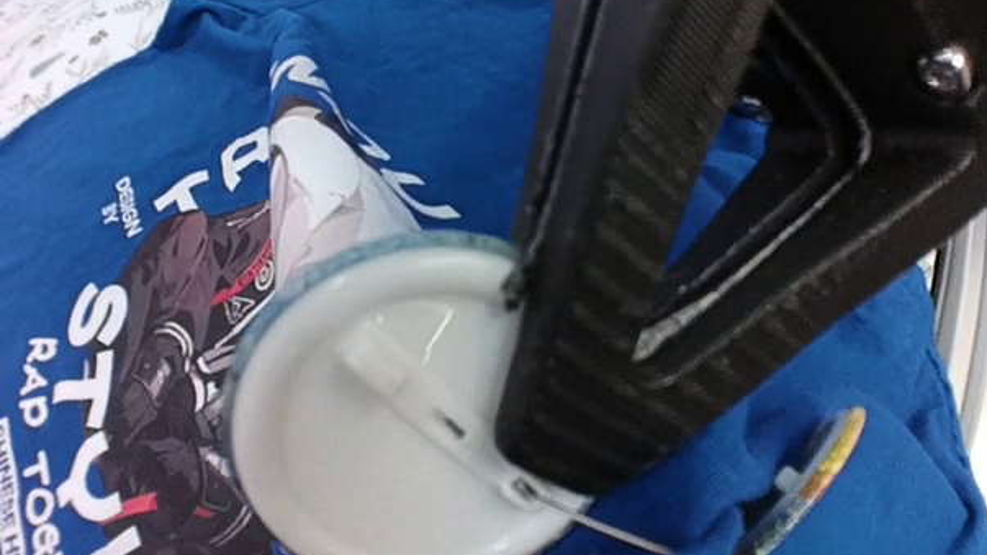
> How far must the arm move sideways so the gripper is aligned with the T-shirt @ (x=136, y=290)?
left: 14.7 cm
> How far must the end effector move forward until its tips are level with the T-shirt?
about 8.4 cm
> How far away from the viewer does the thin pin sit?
about 5.3 cm
